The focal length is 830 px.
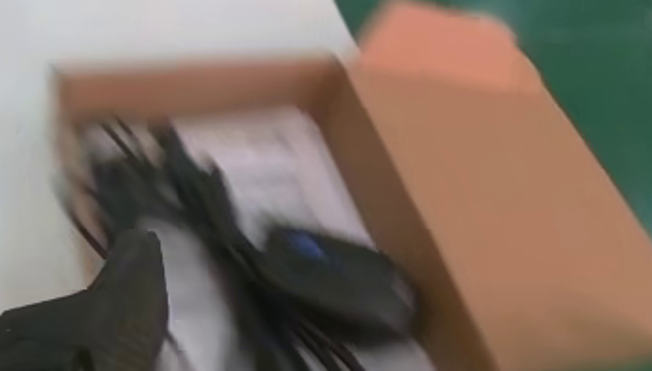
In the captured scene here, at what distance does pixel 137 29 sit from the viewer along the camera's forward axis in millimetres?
563

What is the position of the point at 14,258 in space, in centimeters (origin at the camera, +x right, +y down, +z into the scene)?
(-16.1, 3.8, 43.7)

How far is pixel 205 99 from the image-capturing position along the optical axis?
0.50 m

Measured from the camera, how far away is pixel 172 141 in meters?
0.48

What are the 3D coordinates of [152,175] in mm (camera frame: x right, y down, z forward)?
(-95, -5, 463)

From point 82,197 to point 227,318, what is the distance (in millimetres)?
107

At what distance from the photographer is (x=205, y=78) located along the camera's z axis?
48.4cm

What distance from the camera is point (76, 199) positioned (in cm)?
45.6

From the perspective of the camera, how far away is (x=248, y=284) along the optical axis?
0.43m

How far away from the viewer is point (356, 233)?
49.7cm

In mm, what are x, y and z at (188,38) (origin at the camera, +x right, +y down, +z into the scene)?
(-93, -100, 576)

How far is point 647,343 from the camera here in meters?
0.47

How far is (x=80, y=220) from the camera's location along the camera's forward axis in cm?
45.3
